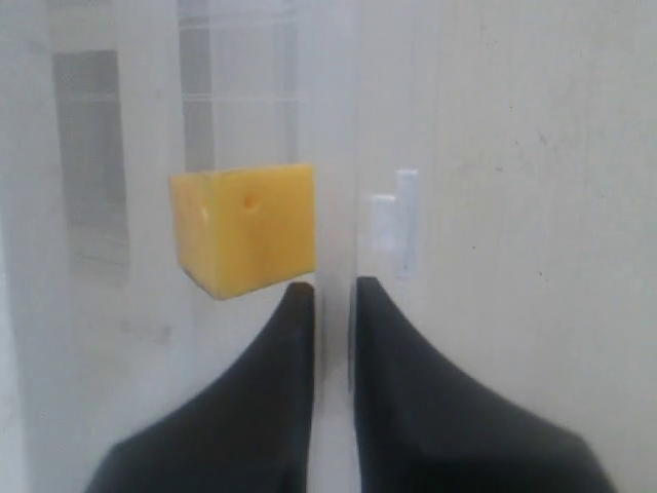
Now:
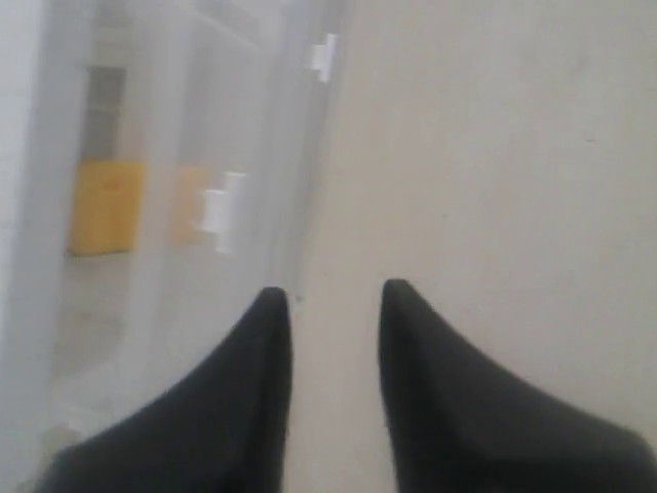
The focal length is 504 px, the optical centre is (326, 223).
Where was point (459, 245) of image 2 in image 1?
[519, 205]
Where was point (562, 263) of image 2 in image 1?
[643, 210]
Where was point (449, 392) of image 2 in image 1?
on the gripper
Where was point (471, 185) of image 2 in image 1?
[526, 136]
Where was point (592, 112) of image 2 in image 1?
out of view
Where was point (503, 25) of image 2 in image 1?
out of view
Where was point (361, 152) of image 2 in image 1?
[398, 117]
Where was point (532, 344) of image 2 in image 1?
[616, 305]
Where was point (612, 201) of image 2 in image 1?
out of view
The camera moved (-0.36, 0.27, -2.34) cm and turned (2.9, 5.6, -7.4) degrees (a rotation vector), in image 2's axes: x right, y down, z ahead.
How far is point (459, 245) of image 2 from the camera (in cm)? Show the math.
Same point in image 1: (519, 205)
Lens distortion: small
Without the rotation = (519, 205) rotated by (-2.9, -5.6, 7.4) degrees = (464, 252)
Disparity in y = 252 - 245 = 7 px, too small to triangulate
Depth ≈ 33.2 cm
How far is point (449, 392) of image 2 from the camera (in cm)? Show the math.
Same point in image 1: it moves with the camera, so can't triangulate
Depth ≈ 9.1 cm
